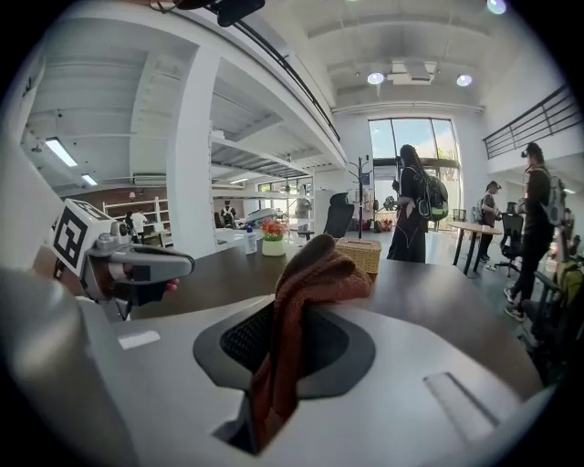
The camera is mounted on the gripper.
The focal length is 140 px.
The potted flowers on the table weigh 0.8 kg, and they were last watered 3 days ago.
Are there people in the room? Yes, several people are standing in the room.
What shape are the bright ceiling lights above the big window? They are round.
For this image, determine the depth of the point at (311, 278). Use cm. 8.7 cm.
From the camera, how far is the point at (209, 242), in cm? 83.1 cm.
How far away does the point at (210, 294) sit from the point where this was shot, in cm? 37.3 cm.
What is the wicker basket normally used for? It is normally used for holding or storing small items.
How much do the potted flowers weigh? The potted flowers weigh 0.8 kg.
Out of the point at (297, 118) and the cloth at (314, 269), which one is the farther away? The point at (297, 118).
